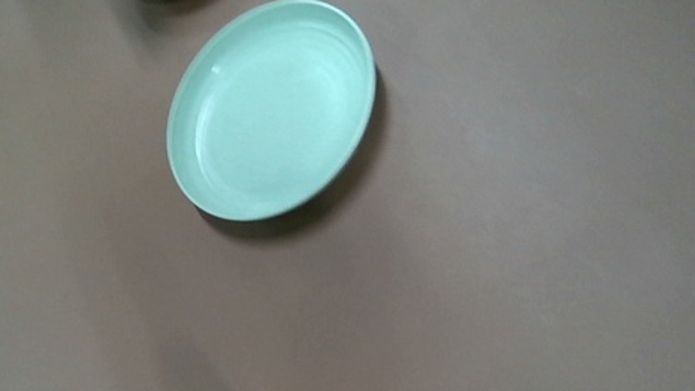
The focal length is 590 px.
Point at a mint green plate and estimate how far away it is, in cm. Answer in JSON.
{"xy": [275, 98], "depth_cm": 50.8}
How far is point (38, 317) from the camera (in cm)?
60.8
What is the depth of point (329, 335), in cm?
44.0
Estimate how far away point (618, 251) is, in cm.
35.5
